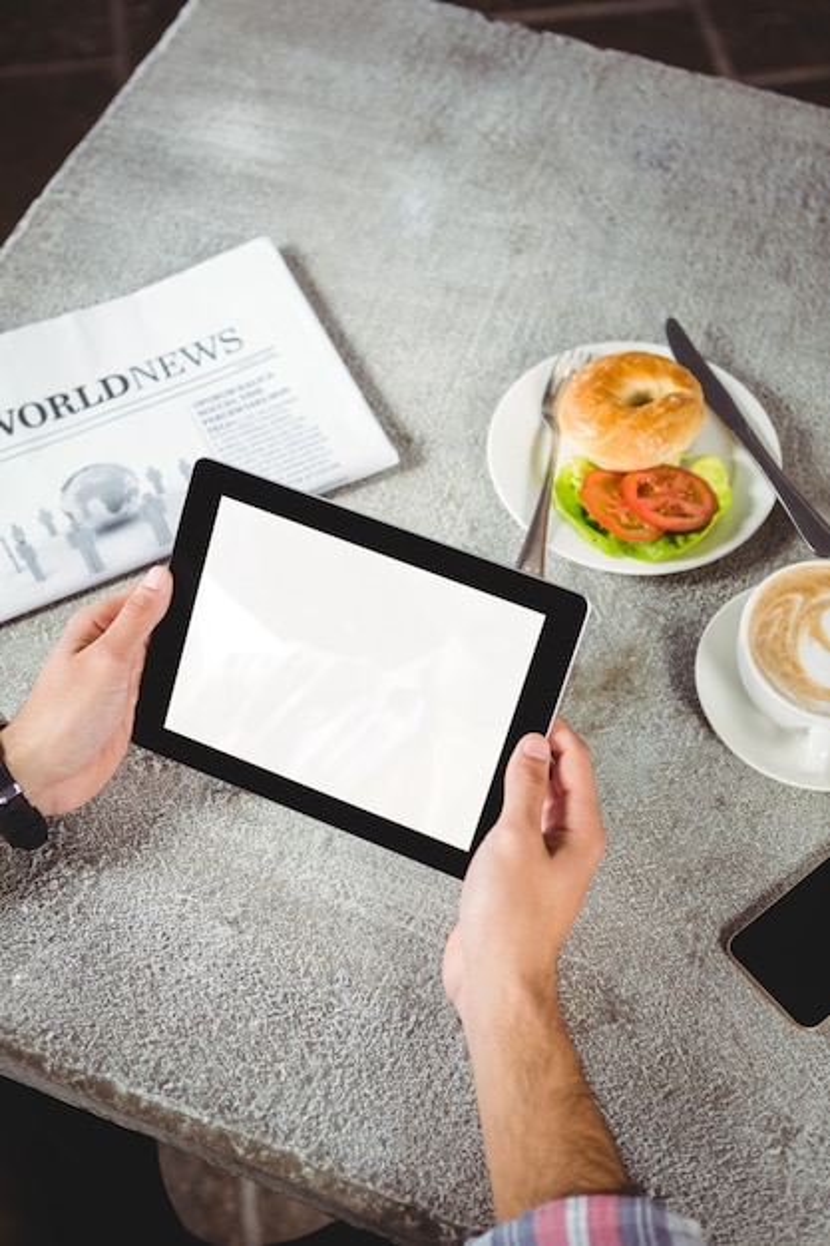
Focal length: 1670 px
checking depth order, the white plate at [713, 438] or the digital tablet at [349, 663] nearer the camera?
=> Going with the digital tablet.
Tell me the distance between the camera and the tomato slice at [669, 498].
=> 115.5 cm from the camera.
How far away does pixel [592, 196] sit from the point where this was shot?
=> About 137.0 cm.
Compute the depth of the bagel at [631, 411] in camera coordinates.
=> Somewhere near 116.6 cm.
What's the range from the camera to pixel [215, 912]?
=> I'd say 106.2 cm.
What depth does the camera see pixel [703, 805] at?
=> Approximately 109.9 cm.
